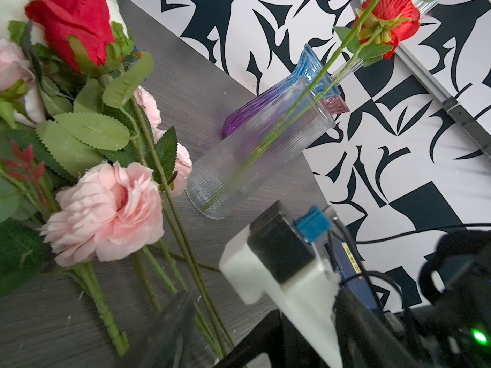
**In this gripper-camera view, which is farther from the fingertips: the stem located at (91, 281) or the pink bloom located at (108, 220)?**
stem

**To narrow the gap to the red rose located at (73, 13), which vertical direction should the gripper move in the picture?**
up

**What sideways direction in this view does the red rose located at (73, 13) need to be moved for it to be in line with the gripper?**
right

